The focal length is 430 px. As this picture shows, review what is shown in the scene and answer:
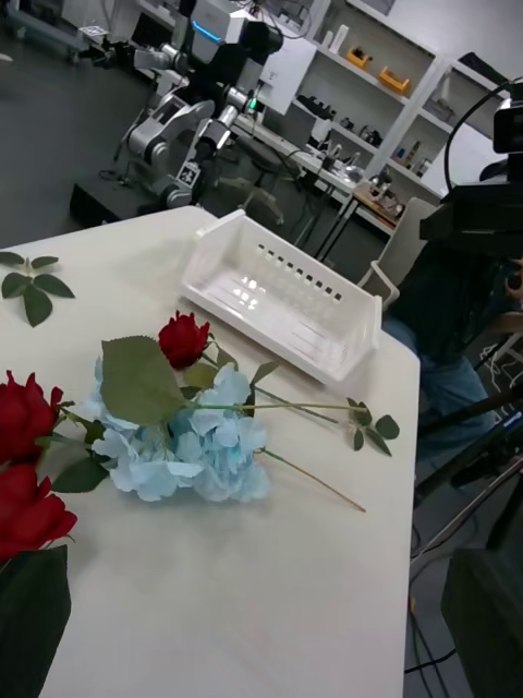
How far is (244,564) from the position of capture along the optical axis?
44.4 centimetres

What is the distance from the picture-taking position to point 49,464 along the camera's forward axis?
1.393 feet

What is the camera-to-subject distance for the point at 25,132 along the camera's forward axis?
2843 mm

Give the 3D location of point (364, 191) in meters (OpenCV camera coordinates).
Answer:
(0.700, -1.051, 2.833)

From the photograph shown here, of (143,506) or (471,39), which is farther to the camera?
(471,39)

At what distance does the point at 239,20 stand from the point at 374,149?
3.854 m

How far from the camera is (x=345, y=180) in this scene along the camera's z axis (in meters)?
2.802

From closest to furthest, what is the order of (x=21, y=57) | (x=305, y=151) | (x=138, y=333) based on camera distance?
(x=138, y=333)
(x=305, y=151)
(x=21, y=57)

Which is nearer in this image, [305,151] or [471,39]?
[305,151]

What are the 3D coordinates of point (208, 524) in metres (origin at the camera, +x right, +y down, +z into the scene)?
(-0.054, 0.188, 0.458)

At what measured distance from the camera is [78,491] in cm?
41.7

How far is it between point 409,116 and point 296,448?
5588mm

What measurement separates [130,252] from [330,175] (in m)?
2.217

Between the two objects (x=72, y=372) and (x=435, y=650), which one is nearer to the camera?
(x=72, y=372)

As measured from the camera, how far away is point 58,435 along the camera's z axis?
428 mm

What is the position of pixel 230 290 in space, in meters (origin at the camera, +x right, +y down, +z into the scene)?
(-0.058, -0.119, 0.869)

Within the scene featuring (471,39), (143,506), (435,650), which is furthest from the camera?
(471,39)

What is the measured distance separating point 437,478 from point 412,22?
5.539m

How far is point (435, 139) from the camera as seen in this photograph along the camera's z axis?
16.637ft

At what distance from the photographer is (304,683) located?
1.260ft

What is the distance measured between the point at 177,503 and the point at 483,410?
4.130 ft

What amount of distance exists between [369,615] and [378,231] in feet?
18.379

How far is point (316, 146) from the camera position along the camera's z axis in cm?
339.7
